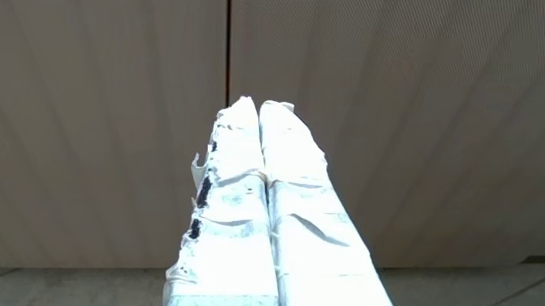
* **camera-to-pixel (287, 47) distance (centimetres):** 35
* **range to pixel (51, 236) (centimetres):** 59
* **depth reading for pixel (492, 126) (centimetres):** 45
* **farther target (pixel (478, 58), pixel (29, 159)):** pixel (29, 159)
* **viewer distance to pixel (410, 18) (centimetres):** 34
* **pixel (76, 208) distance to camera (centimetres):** 53
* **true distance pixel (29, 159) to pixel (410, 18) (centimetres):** 34
